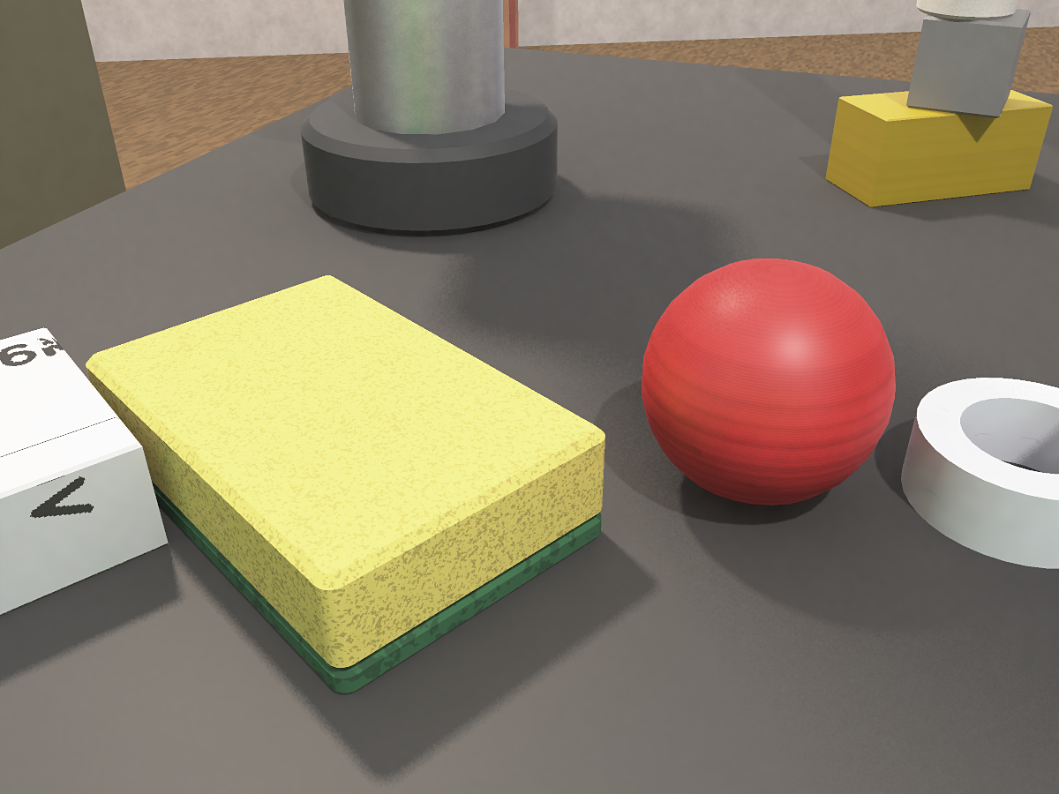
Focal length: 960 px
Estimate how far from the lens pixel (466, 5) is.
Approximately 357 mm.
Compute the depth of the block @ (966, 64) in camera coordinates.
379 mm, roughly.
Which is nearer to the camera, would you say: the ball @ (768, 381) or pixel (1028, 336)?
The ball @ (768, 381) is closest.
